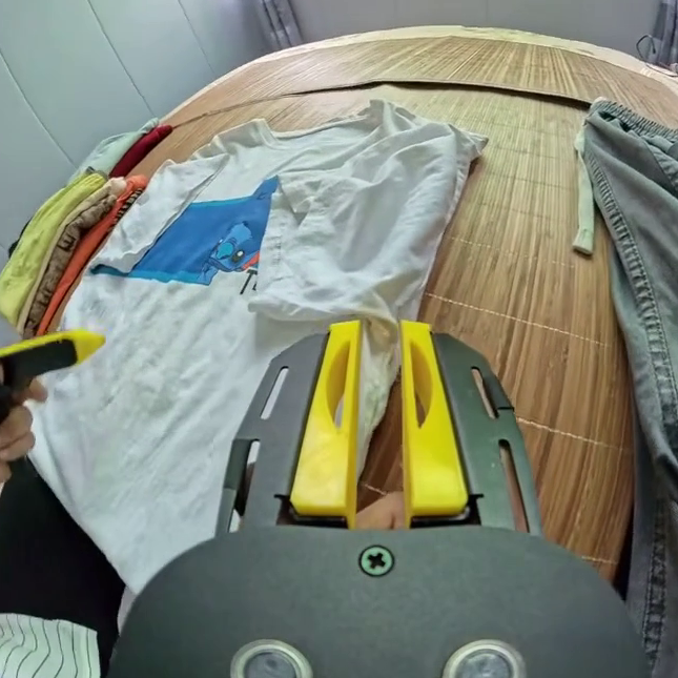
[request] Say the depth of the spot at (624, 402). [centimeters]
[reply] 13.1 cm
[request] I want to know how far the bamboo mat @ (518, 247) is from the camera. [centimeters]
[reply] 21.2 cm
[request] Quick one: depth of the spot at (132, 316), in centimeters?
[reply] 30.9 cm
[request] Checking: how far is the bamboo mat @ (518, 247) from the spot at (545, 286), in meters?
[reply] 0.045 m
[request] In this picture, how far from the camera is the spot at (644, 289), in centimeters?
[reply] 12.8 cm
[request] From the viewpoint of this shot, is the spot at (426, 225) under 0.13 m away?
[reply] nope
